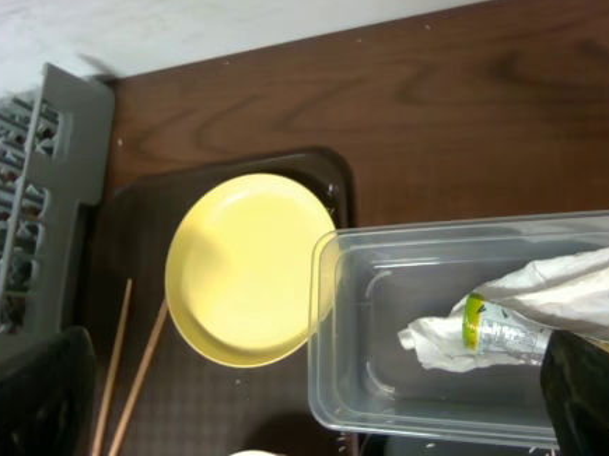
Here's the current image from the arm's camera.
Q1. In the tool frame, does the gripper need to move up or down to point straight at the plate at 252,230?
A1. Down

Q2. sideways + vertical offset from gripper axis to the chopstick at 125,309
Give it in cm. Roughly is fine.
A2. Left by 20 cm and down by 24 cm

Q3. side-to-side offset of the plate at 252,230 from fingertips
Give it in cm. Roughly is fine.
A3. Left by 6 cm

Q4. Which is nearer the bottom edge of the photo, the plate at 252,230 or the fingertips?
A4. The fingertips

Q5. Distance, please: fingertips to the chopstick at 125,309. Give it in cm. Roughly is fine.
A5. 45 cm

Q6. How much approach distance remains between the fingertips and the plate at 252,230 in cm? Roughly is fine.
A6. 34 cm

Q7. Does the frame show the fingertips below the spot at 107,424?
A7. No

